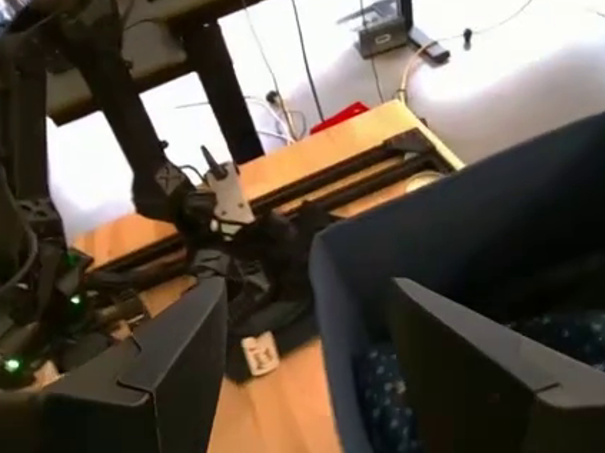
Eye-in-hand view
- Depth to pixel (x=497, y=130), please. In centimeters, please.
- I'd estimate 192.4 cm.
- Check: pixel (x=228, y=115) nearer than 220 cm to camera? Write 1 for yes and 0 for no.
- 1
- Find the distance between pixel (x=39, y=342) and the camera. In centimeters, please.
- It's roughly 45.2 cm from the lens.
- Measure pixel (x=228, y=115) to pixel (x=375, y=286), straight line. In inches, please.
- It comes to 26.6 in.
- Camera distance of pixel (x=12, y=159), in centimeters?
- 39.6 cm from the camera.
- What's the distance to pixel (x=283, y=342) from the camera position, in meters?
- It's about 0.560 m away.
